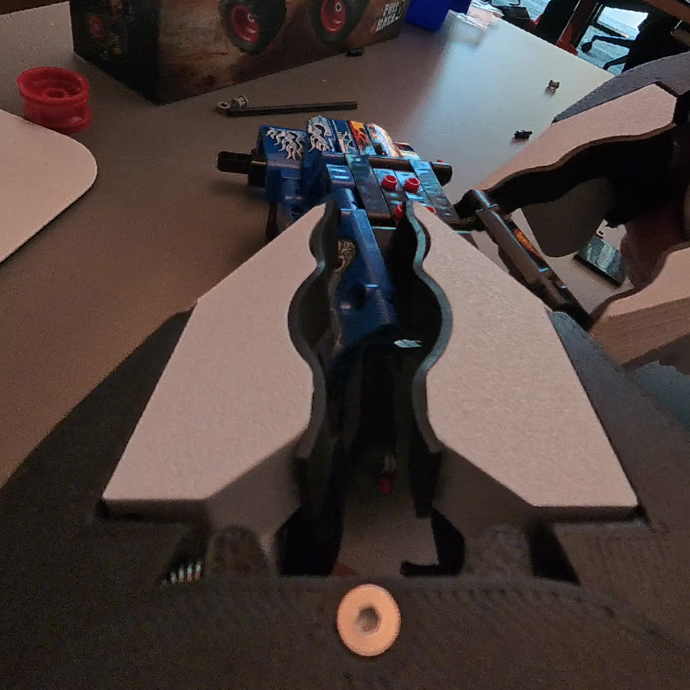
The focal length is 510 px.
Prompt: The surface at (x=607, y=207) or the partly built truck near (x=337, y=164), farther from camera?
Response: the surface at (x=607, y=207)

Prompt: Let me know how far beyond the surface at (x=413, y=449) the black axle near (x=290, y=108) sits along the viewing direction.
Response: roughly 23.2 centimetres

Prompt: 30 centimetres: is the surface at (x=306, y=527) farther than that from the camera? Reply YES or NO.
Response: NO

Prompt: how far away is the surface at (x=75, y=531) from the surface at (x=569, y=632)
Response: roughly 5.5 centimetres

